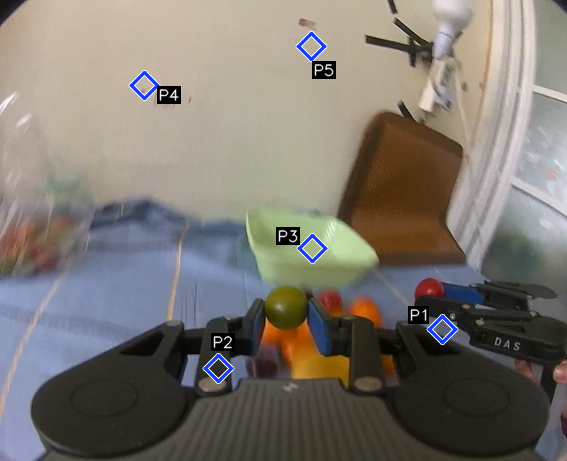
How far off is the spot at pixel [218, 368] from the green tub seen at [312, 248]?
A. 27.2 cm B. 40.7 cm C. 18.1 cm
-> B
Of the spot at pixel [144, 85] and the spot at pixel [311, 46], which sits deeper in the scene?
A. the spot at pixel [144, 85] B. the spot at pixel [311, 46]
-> B
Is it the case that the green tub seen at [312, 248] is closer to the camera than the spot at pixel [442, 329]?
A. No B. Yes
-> A
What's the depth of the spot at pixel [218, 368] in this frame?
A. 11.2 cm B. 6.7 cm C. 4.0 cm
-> B
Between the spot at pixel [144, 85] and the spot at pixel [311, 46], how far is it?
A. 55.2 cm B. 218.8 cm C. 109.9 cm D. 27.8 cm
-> D
